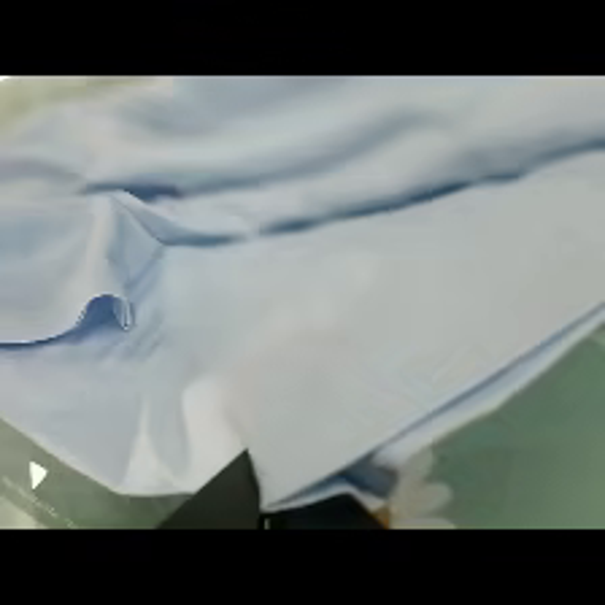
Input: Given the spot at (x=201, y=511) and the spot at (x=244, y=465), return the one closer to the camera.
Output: The spot at (x=201, y=511).
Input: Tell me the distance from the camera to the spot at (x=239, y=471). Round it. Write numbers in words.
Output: Sixteen centimetres.
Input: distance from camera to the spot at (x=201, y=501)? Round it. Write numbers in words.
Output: Fourteen centimetres.
